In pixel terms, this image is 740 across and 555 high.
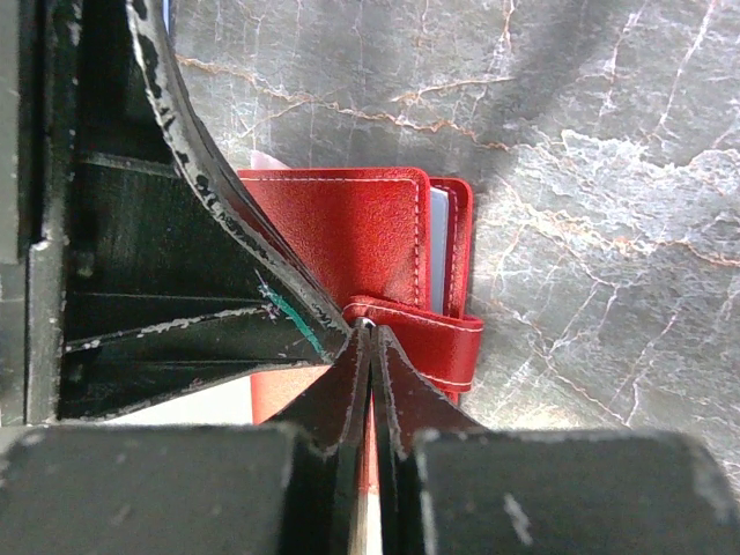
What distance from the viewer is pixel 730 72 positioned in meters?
0.110

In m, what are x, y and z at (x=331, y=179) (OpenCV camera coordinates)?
(-0.011, -0.029, 0.149)

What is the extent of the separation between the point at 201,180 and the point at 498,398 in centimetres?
11.0

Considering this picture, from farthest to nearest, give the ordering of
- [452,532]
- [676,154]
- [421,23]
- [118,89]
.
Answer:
[421,23]
[676,154]
[118,89]
[452,532]

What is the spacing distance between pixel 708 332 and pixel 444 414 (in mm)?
83

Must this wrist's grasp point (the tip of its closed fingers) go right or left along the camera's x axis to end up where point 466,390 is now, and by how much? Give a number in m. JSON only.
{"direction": "right", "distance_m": 0.028}

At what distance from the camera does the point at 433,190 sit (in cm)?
14.0

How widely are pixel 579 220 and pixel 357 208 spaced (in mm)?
62

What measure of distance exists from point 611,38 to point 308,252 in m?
0.101

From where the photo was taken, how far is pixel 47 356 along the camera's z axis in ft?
0.313

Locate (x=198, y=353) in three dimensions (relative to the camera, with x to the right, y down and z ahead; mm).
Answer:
(-45, 20, 130)

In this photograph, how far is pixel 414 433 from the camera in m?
0.075

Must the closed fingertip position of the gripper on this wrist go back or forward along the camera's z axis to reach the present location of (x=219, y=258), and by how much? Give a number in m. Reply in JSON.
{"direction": "back", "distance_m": 0.033}

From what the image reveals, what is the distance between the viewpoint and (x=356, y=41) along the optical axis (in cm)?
15.2

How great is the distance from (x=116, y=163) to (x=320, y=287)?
0.068 meters

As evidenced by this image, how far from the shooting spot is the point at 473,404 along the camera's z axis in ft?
0.523

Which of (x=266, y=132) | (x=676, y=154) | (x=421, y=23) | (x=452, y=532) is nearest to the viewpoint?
(x=452, y=532)

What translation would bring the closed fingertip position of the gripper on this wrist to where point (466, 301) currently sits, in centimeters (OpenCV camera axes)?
(2.9, -1.0, 0.3)

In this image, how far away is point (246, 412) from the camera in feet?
0.693

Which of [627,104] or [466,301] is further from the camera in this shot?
[466,301]

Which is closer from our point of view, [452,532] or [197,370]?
[452,532]

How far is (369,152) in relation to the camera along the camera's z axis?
0.519 feet

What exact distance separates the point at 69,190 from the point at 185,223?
0.029 m

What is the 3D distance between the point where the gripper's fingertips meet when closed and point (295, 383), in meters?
0.042

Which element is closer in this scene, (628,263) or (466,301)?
(628,263)

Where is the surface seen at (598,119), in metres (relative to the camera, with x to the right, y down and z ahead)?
(0.058, -0.040, 0.125)

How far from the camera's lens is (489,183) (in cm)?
14.2
